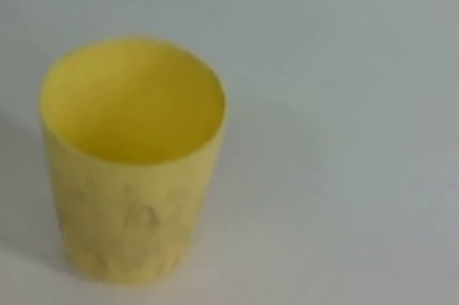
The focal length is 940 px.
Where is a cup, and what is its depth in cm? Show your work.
Location: (131, 106)
Edges: (133, 37), (133, 282)
Size in the image = 282 - 37 = 245 px
Physical size ≈ 10.5 cm
Distance = focal length × physical size / size in the image = 940 × 10.5 / 245 = 40.3 cm
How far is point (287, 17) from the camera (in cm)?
56.8
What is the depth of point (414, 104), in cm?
52.2
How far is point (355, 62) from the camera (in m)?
0.54
